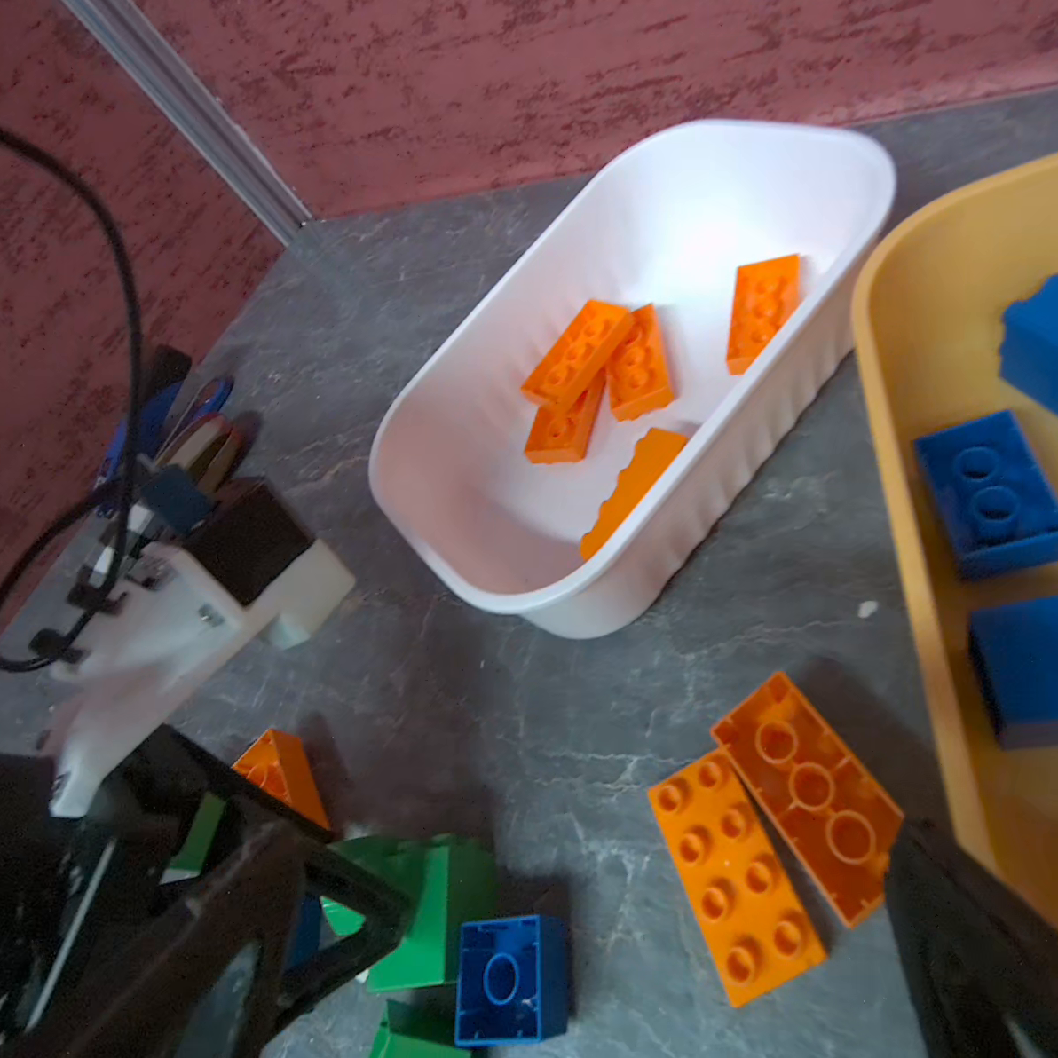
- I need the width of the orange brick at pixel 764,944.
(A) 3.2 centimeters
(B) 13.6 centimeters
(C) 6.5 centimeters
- (A) 3.2 centimeters
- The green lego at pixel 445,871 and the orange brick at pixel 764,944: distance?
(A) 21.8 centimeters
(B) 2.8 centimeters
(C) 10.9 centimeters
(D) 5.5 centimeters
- (C) 10.9 centimeters
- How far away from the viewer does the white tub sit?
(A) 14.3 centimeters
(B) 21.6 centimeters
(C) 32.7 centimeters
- (C) 32.7 centimeters
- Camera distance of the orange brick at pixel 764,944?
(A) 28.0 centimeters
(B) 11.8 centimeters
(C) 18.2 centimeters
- (C) 18.2 centimeters
